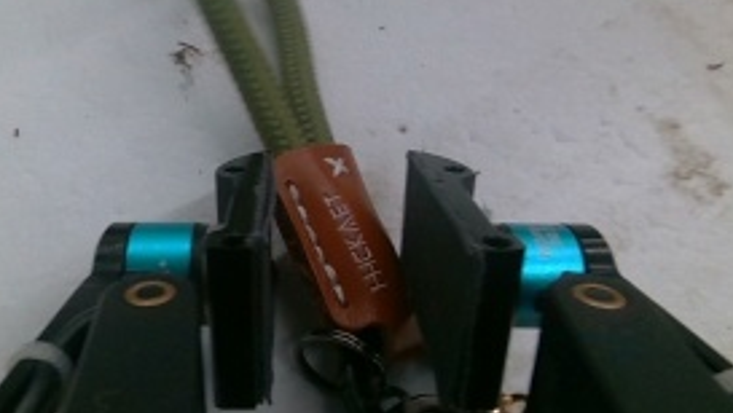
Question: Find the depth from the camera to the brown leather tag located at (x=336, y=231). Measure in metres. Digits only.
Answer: 0.101

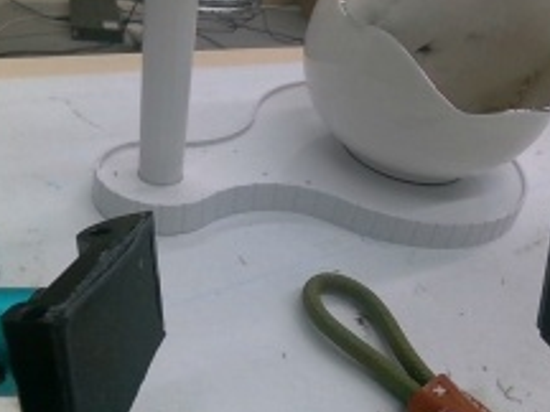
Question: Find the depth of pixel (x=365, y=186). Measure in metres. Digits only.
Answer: 0.284

